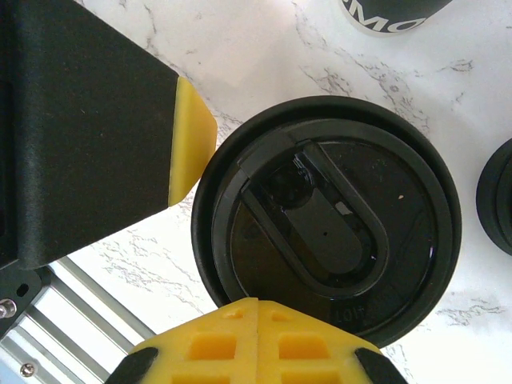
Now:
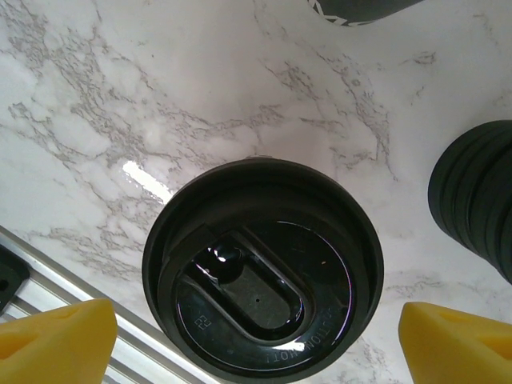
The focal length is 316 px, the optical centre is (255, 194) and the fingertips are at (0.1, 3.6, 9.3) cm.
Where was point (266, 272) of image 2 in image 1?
[337, 201]
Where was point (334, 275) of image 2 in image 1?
[412, 215]
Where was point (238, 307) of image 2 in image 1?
[301, 241]
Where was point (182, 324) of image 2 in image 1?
[233, 263]
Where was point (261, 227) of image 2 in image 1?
[335, 149]
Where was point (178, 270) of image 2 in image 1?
[246, 179]
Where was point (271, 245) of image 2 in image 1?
[344, 170]
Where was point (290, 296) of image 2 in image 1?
[362, 234]
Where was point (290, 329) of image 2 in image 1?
[359, 275]
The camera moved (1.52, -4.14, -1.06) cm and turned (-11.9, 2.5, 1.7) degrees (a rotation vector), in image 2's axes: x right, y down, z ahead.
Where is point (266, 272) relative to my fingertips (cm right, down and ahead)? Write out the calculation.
Match in image 1: (337, 201)
Lens distortion: small
Corrected for the turn = (337, 201) rotated by (11.9, -2.5, -1.7) degrees = (323, 133)
Shift in y = 133 - 272 = -139 px
Pixels from centre = 133 - 194 = -61 px
Depth = (focal length × move down - pixels from centre × move ahead) / shift = (316 × (-4.14) - (-61) × (-1.06)) / (-139) = (-1308.24 - 64.66) / (-139) = -1372.9 / (-139) = 9.9 cm
Right of the camera = (x - centre x) × depth / focal length = (266 - 255) × 9.9 / 316 = 0.3 cm
Down from the camera = (y - centre y) × depth / focal length = (272 - 194) × 9.9 / 316 = 2.4 cm
Offset = (right, down, depth) - fingertips = (0.3, 2.4, 9.9) - (0.1, 3.6, 9.3) = (0.2, -1.2, 0.6) cm
Between the fingers? maybe
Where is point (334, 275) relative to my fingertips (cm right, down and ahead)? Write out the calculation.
Match in image 1: (412, 215)
Lens distortion: small
Corrected for the turn = (412, 215) rotated by (11.9, -2.5, -1.7) degrees = (396, 145)
Shift in y = 145 - 275 = -130 px
Pixels from centre = 145 - 194 = -49 px
Depth = (focal length × move down - pixels from centre × move ahead) / shift = (316 × (-4.14) - (-49) × (-1.06)) / (-130) = (-1308.24 - 51.94) / (-130) = -1360.18 / (-130) = 10.5 cm
Right of the camera = (x - centre x) × depth / focal length = (334 - 255) × 10.5 / 316 = 2.6 cm
Down from the camera = (y - centre y) × depth / focal length = (275 - 194) × 10.5 / 316 = 2.7 cm
Offset = (right, down, depth) - fingertips = (2.6, 2.7, 10.5) - (0.1, 3.6, 9.3) = (2.5, -0.9, 1.2) cm
Between the fingers? maybe
